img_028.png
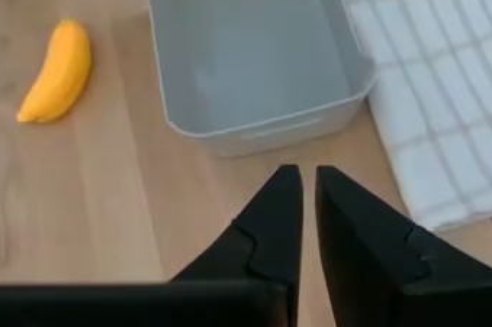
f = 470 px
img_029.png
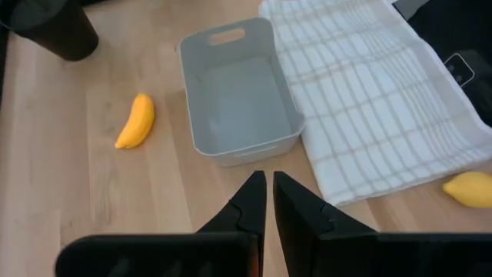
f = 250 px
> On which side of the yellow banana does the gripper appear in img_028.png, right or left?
right
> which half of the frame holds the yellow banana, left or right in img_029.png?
left
